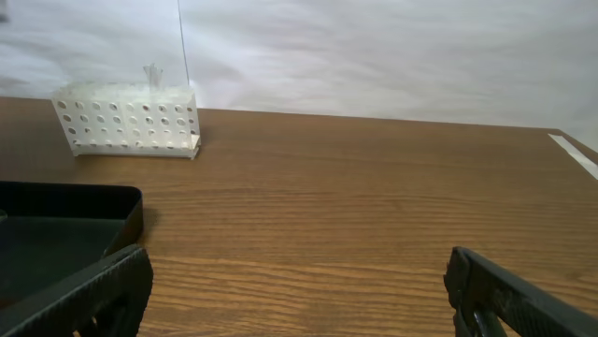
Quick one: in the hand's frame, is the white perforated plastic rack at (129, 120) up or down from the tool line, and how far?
down: 68 millimeters
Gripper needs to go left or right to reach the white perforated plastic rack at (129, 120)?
left
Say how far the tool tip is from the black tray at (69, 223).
roughly 345 millimeters
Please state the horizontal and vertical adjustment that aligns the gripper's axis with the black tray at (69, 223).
left: 255 millimeters, down: 135 millimeters
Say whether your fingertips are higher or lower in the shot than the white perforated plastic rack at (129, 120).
lower
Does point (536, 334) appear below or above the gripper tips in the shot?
below
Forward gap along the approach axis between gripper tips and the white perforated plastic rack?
roughly 340 millimeters
